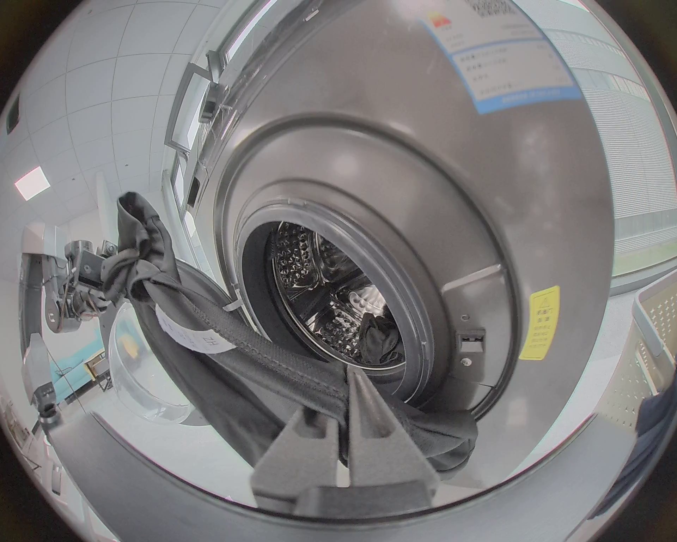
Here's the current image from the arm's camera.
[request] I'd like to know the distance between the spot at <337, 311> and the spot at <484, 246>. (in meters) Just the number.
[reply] 0.542
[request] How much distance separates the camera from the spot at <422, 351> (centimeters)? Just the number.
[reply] 13.8
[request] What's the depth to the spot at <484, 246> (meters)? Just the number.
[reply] 0.089
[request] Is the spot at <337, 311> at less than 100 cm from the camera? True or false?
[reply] true
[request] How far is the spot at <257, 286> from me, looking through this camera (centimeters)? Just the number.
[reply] 32.9
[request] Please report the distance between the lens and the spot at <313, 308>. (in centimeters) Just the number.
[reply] 52.4
